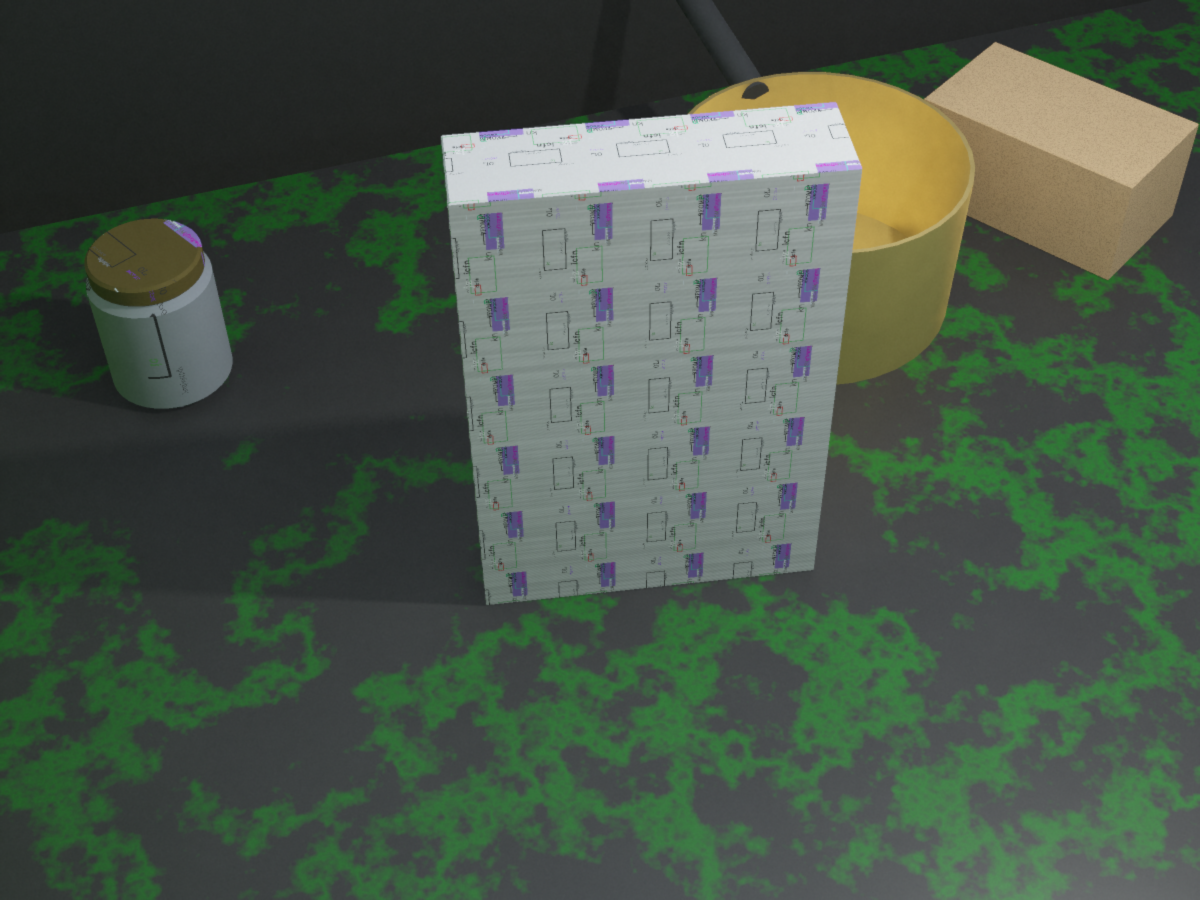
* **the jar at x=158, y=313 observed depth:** 105.6 cm.
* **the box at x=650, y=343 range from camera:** 86.6 cm.
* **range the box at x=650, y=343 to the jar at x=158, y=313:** 35.7 cm.
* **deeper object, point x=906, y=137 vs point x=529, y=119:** Point x=529, y=119.
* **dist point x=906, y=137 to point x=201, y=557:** 55.9 cm.
